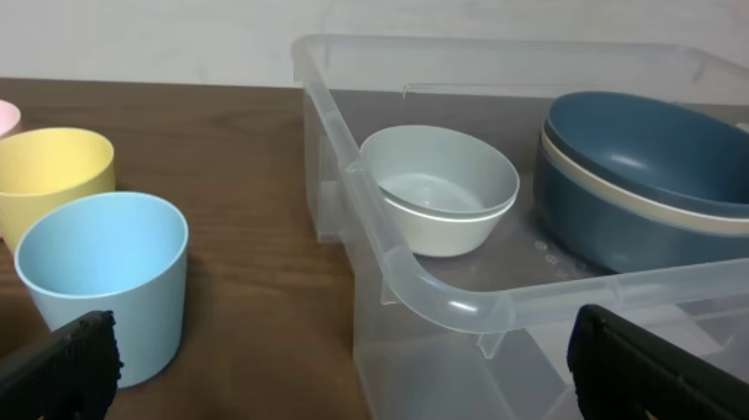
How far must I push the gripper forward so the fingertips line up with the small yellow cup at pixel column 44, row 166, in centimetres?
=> 21.0 cm
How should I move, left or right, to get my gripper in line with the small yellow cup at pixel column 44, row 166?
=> Left
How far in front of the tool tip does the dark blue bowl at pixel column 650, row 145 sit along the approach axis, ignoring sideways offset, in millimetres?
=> 315 mm
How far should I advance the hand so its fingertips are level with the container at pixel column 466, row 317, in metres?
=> 0.043 m
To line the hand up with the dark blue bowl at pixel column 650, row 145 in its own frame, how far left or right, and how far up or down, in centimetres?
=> Right by 28.2 cm, down by 9.6 cm
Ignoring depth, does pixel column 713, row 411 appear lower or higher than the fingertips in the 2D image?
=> Lower
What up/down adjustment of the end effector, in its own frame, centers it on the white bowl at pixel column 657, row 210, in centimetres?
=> Down by 9.0 cm
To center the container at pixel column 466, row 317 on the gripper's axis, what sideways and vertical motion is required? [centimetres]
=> Right by 4.3 cm, down by 3.7 cm
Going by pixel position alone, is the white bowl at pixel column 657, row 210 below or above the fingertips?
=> Above
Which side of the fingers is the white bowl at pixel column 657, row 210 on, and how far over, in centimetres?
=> Right by 21.3 cm
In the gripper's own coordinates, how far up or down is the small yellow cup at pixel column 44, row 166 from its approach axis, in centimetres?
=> Down by 6.6 cm
